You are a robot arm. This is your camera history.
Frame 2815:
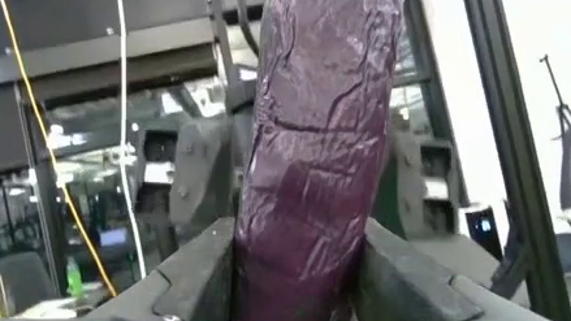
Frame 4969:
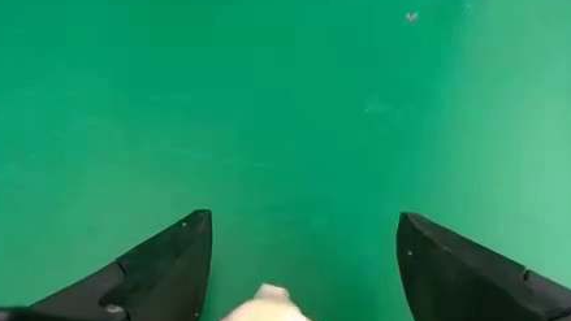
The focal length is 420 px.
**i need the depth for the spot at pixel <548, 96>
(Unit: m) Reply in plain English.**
Close to 0.19 meters.

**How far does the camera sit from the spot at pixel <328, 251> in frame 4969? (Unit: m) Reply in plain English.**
Approximately 0.13 meters.

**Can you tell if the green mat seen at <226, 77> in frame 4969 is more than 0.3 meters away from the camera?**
No.

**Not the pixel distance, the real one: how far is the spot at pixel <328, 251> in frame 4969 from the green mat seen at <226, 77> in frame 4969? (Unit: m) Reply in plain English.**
Close to 0.08 meters.

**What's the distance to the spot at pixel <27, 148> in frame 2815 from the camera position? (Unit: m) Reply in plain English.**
Roughly 2.78 meters from the viewpoint.

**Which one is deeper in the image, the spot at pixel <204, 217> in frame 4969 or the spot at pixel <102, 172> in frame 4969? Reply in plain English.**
the spot at pixel <102, 172> in frame 4969

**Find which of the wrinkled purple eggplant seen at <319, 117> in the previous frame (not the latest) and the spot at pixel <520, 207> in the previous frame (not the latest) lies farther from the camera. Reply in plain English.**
The spot at pixel <520, 207> in the previous frame (not the latest).

